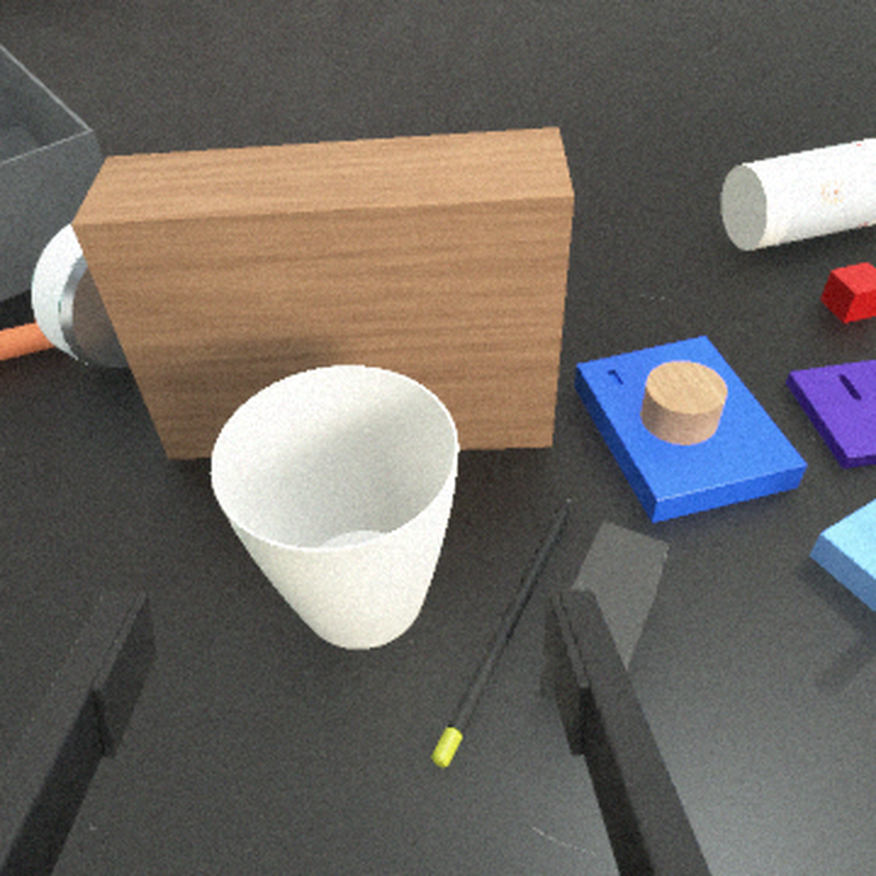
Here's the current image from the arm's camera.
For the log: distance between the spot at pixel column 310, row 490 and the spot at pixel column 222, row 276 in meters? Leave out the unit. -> 0.099
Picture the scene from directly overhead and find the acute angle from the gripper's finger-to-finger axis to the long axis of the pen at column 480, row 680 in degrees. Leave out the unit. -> 61
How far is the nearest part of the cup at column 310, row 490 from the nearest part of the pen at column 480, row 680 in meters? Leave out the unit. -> 0.032
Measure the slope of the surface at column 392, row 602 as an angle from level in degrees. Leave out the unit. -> 78
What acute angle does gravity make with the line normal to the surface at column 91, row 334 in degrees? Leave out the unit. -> 90
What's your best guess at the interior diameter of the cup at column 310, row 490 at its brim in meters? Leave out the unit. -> 0.088
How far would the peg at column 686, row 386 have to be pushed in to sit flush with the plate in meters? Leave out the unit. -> 0.021
